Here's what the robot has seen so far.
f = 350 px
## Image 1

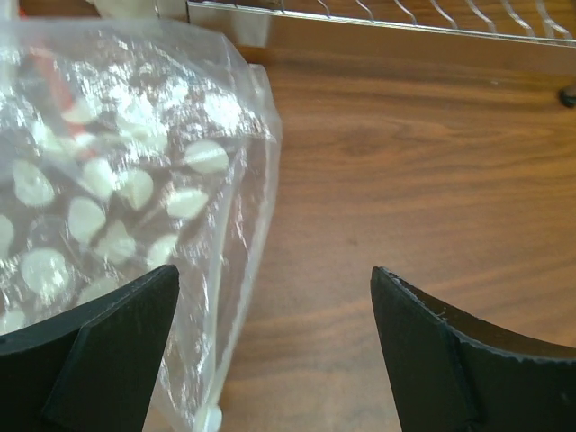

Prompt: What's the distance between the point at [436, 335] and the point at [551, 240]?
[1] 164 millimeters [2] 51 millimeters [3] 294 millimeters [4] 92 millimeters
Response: 3

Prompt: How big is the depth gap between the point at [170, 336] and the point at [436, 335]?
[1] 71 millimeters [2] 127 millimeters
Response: 2

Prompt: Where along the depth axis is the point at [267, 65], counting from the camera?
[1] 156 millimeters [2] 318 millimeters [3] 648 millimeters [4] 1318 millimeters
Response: 2

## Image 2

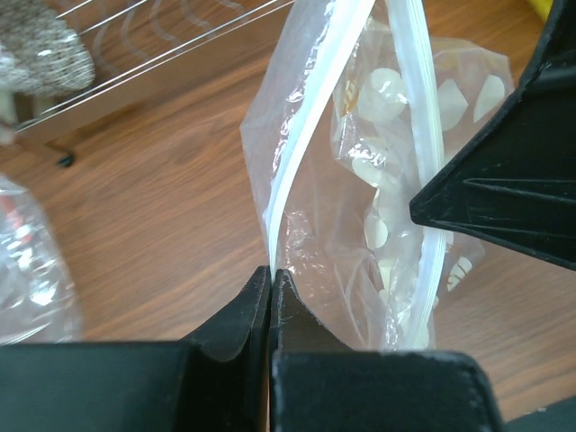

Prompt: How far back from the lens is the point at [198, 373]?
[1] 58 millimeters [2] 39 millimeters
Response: 2

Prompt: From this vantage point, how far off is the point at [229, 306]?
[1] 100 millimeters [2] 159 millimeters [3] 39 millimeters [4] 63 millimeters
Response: 1

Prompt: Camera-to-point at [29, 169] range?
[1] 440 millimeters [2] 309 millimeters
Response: 1

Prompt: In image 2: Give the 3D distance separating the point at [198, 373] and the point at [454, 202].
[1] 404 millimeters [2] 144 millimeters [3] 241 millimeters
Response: 2

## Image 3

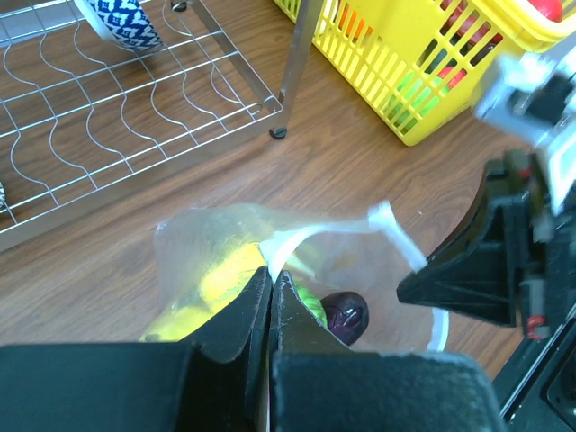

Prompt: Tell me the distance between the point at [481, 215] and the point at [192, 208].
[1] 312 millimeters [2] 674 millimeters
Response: 1

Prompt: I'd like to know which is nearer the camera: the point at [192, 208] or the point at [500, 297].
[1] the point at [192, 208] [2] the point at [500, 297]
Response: 2

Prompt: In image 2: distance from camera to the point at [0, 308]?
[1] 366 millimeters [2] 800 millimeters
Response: 1

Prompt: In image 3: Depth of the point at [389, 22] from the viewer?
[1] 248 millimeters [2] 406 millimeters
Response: 2

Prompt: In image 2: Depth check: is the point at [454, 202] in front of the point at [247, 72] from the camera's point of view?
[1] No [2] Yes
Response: 2

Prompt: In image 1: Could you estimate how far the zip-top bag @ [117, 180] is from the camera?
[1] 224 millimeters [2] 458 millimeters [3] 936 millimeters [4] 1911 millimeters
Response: 1

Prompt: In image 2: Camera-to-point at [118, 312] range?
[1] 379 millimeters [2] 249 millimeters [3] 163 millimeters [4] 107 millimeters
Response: 1

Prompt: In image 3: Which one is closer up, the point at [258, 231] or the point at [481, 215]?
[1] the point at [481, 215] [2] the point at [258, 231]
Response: 1

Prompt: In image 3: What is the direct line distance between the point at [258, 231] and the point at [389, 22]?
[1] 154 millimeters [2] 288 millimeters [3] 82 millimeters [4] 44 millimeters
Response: 2

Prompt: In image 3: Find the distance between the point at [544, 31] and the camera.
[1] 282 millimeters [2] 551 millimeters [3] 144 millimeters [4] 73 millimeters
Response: 1

